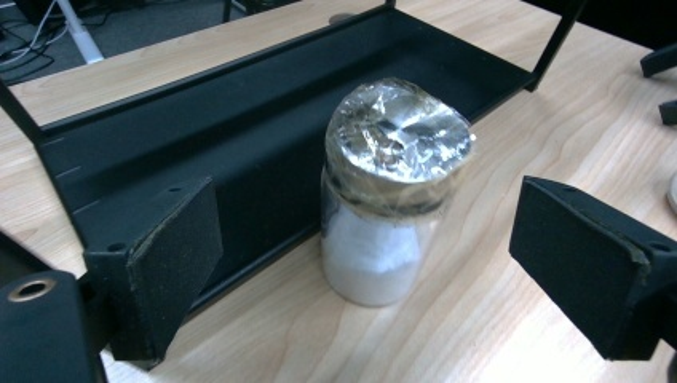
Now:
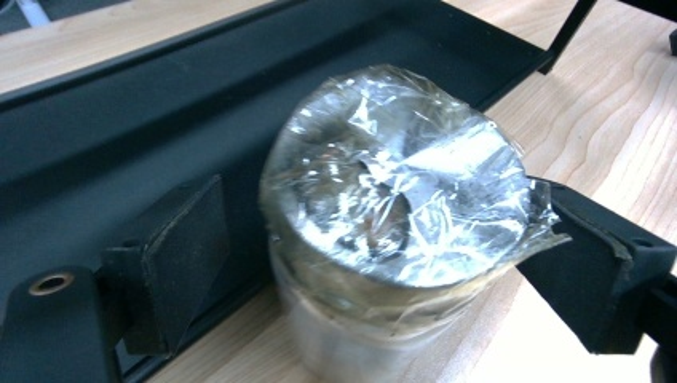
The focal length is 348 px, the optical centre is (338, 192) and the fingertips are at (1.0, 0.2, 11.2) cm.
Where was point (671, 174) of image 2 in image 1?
[630, 171]
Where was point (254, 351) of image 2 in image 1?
[298, 282]
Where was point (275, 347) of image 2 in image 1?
[314, 279]
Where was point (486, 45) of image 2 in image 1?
[481, 68]
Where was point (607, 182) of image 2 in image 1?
[576, 175]
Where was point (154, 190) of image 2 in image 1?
[218, 174]
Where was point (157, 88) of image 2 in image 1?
[220, 99]
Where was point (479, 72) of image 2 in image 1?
[474, 89]
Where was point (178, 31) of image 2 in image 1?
[233, 55]
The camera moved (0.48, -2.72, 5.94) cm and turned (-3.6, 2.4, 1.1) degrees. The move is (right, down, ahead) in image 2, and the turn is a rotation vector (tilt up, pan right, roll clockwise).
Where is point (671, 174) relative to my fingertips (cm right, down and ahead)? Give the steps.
In image 1: (630, 171)
Lens distortion: small
With the camera's turn undone = (630, 171) rotated by (3.6, -2.4, -1.1) degrees = (607, 145)
Disparity in x = 607 - 671 = -64 px
Pixels from centre = 607 - 338 = 269 px
Depth = (focal length * move right - pixels from centre * move ahead) / disparity = (348 * 0.48 - 269 * 5.94) / (-64) = (167.04 - 1597.86) / (-64) = -1430.82 / (-64) = 22.4 cm
Right of the camera ≈ 21.6 cm
Down from the camera ≈ -1.1 cm
From the fingertips = (right, down, depth) - fingertips = (21.6, -1.1, 22.4) - (1.0, 0.2, 11.2) = (20.6, -1.3, 11.2) cm
Would closing now pinch that exact spot? no
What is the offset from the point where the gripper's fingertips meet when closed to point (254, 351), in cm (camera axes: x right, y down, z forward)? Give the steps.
In image 1: (298, 282)
Lens distortion: small
With the camera's turn undone = (298, 282) rotated by (3.6, -2.4, -1.1) degrees = (285, 260)
Disparity in y = 260 - 351 = -91 px
Pixels from centre = 260 - 192 = 68 px
Depth = (focal length * move down - pixels from centre * move ahead) / disparity = (348 * (-2.72) - 68 * 5.94) / (-91) = (-946.56 - 403.92) / (-91) = -1350.48 / (-91) = 14.8 cm
Right of the camera = (x - centre x) * depth / focal length = (254 - 338) * 14.8 / 348 = -3.6 cm
Down from the camera = (y - centre y) * depth / focal length = (351 - 192) * 14.8 / 348 = 6.8 cm
From the fingertips = (right, down, depth) - fingertips = (-3.6, 6.8, 14.8) - (1.0, 0.2, 11.2) = (-4.6, 6.6, 3.6) cm
Would closing now pinch that exact spot? no
